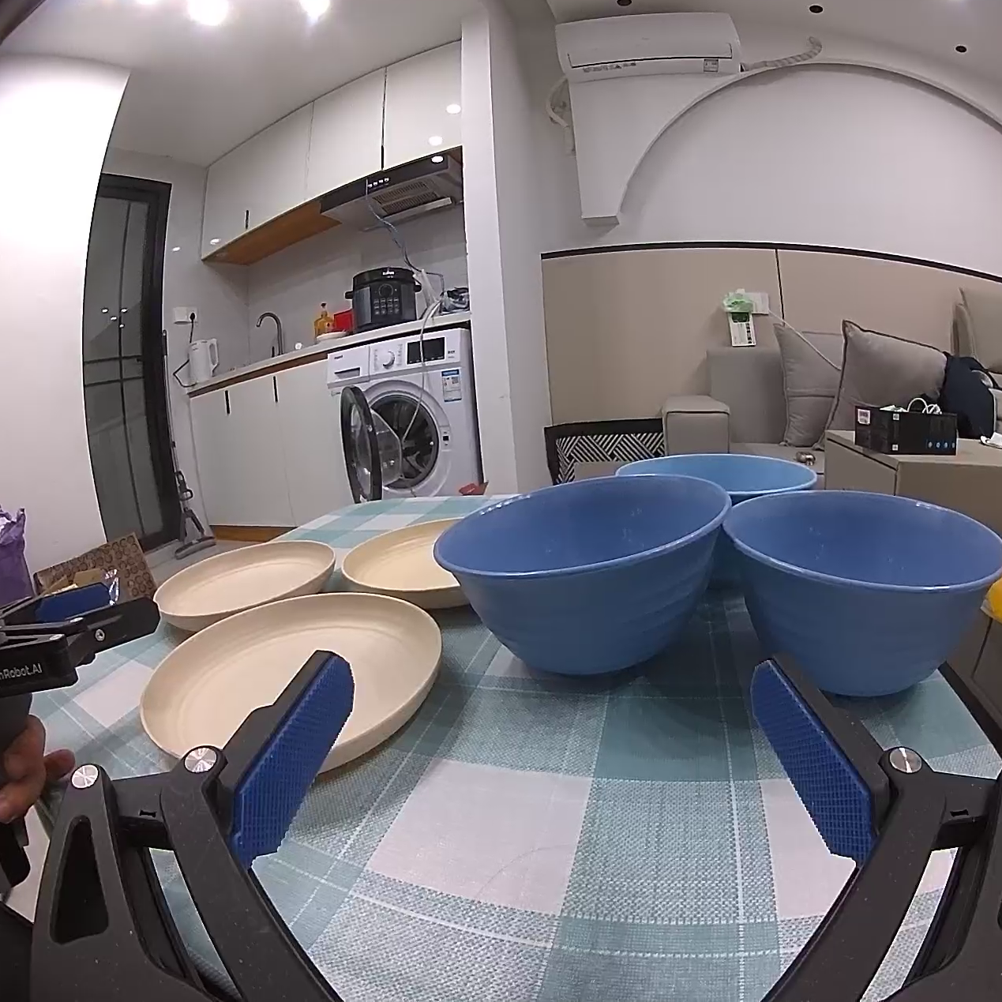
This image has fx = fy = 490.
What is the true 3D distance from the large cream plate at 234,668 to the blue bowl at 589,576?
25.4 centimetres
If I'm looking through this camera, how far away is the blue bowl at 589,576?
19.7 centimetres
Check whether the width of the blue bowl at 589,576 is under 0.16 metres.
yes
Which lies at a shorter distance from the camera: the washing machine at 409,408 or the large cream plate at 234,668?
the large cream plate
